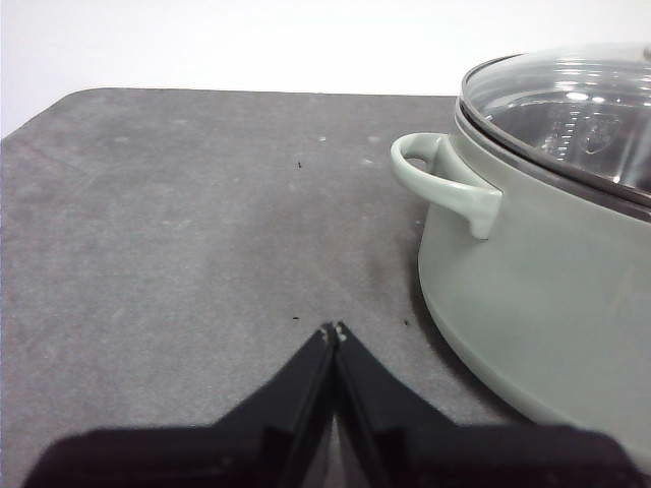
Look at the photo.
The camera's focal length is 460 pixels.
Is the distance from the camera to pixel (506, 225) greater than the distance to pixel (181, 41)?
no
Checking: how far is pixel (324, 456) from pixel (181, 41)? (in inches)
around 28.8 inches
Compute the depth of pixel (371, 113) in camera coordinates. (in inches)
around 26.2 inches
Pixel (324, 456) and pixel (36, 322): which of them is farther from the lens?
pixel (36, 322)
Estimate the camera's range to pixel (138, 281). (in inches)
around 13.1 inches
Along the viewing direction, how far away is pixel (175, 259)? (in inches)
around 14.0 inches
